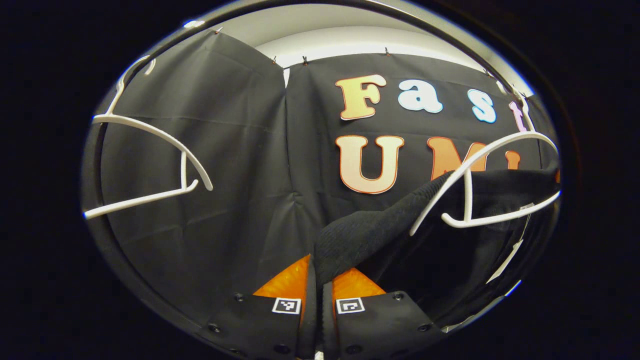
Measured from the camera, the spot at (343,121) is 831 millimeters away.
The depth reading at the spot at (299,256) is 953 millimeters.
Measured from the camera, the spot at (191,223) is 399 millimeters away.
